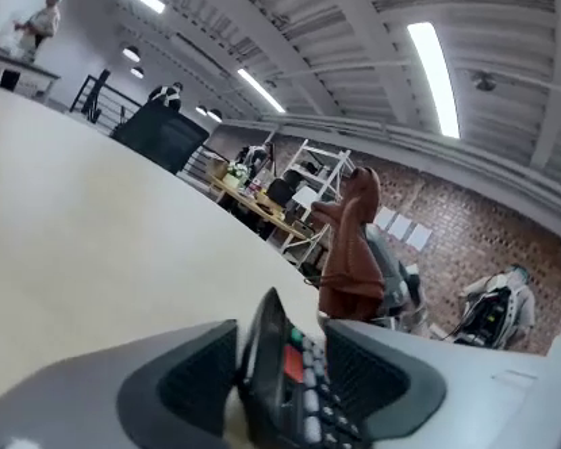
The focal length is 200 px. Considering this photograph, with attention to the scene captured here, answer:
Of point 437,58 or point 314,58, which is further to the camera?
point 314,58

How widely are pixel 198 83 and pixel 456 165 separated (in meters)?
5.488

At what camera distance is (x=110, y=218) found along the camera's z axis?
216 mm

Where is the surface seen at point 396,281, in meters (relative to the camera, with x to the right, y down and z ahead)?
(0.129, 0.064, 0.204)

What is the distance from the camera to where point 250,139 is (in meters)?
4.635

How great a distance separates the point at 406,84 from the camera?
79.51 inches

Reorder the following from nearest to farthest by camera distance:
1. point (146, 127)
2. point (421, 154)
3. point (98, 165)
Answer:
point (98, 165) < point (146, 127) < point (421, 154)

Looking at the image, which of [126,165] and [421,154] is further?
[421,154]

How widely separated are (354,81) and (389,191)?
1.766 m

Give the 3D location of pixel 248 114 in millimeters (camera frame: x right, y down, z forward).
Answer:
(-814, -2777, 4701)

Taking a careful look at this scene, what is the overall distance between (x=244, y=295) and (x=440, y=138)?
300.6cm

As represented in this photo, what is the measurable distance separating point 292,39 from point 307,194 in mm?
2624

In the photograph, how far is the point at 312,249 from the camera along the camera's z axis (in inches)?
116.46

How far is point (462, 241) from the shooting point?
190.9 centimetres

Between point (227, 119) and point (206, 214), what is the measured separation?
17.119 feet

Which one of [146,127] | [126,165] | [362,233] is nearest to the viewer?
[362,233]

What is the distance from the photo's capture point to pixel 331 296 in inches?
7.63

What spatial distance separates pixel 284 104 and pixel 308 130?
85.4 cm

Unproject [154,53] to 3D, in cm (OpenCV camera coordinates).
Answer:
(-301.3, -410.7, 350.9)

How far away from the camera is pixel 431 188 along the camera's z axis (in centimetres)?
236.3

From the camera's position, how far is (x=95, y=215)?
0.646ft

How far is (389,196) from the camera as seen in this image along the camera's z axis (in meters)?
2.712

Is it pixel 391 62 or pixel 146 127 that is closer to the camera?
pixel 146 127
